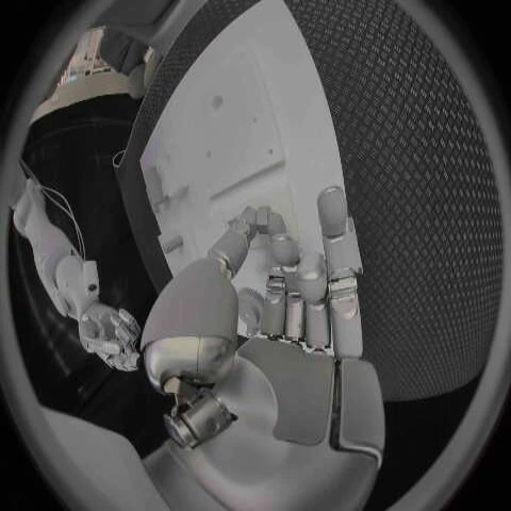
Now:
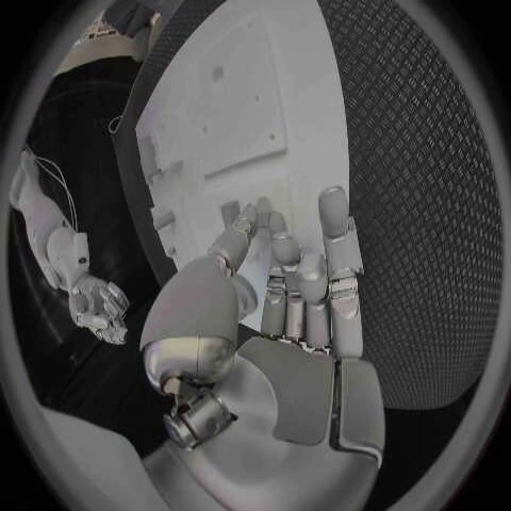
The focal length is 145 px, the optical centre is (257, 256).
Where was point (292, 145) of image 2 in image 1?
[289, 156]
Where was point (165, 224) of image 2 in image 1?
[173, 248]
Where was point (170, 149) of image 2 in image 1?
[176, 176]
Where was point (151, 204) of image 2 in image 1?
[158, 232]
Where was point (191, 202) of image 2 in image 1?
[198, 224]
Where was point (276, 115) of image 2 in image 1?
[271, 132]
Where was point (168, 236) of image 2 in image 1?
[176, 259]
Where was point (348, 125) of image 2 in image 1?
[336, 129]
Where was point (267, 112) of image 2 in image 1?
[264, 130]
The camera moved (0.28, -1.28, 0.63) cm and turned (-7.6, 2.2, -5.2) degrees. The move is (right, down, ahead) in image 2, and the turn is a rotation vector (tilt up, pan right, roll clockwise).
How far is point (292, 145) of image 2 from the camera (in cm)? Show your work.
In image 1: (289, 156)
Lens distortion: too large to triangulate
Estimated depth ~ 11.1 cm
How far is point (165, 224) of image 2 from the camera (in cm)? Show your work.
In image 1: (173, 248)
Lens distortion: too large to triangulate
Estimated depth ~ 21.8 cm
